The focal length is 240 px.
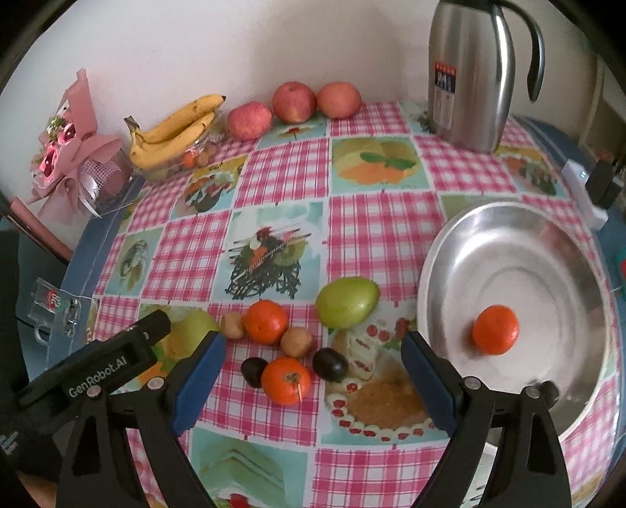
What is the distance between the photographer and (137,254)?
0.307 metres

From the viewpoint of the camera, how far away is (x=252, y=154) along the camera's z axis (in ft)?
1.114

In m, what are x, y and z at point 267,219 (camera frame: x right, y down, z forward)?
(-0.051, -0.056, 0.269)

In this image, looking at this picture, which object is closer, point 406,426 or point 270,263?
point 406,426

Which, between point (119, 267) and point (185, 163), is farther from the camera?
point (185, 163)

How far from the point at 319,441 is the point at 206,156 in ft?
1.425

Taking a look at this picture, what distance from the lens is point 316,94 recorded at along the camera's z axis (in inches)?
13.85

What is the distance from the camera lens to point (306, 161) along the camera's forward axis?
0.298 m

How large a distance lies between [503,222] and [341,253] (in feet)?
0.570

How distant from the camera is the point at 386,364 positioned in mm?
173

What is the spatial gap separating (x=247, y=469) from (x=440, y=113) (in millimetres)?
467

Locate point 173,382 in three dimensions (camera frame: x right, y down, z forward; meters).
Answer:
(-0.048, 0.040, 0.067)

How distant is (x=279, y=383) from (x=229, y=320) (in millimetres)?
75

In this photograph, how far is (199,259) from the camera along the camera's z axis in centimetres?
26.7

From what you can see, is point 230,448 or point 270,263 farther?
point 270,263

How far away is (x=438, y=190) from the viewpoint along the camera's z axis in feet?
0.769

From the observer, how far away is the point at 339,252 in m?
0.228

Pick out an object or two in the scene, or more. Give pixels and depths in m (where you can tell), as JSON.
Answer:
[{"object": "brown fruit", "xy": [296, 342], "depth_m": 0.177}, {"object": "green fruit", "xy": [347, 302], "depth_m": 0.170}, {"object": "steel plate", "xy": [450, 250], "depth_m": 0.182}, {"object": "steel jug", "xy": [469, 74]}, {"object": "pink bouquet", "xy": [70, 156]}]
